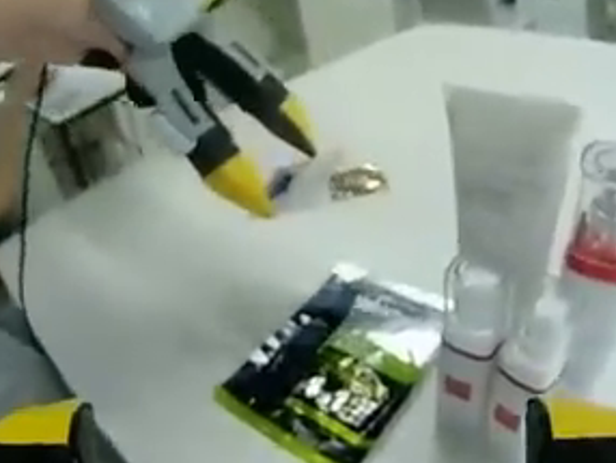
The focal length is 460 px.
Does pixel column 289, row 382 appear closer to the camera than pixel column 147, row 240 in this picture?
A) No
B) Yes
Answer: B
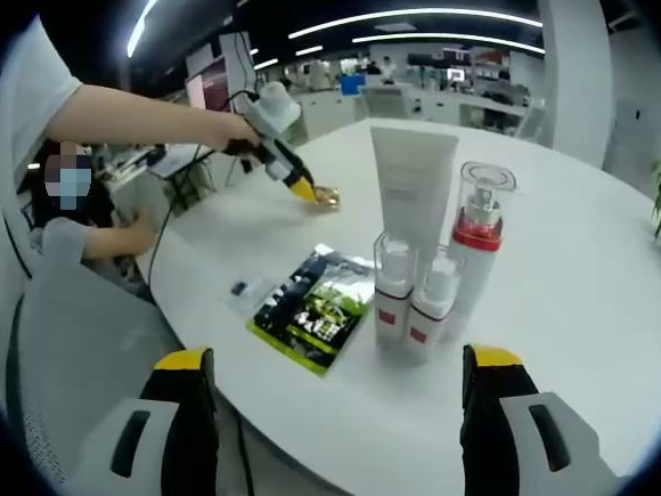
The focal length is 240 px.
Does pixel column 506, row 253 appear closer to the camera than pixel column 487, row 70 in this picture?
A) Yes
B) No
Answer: A
